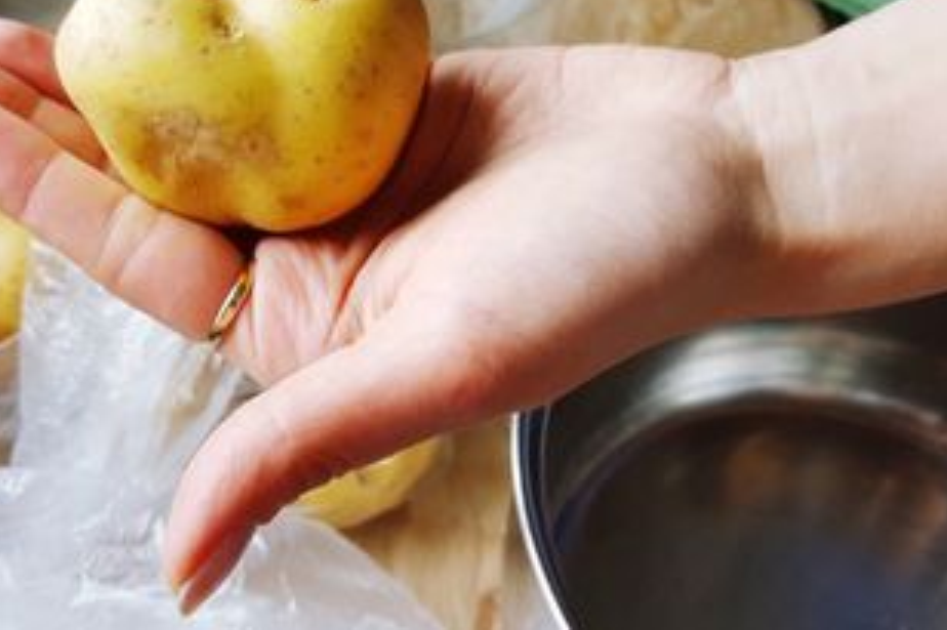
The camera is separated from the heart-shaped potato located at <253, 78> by 36.2 cm.
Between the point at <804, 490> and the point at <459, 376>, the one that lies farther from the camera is the point at <804, 490>.
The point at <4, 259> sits 44.3 cm from the camera.
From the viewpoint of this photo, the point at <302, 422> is 31.2 cm away.
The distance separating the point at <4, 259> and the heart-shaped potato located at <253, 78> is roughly 10.9 cm.
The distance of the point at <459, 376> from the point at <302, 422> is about 2.8 cm.
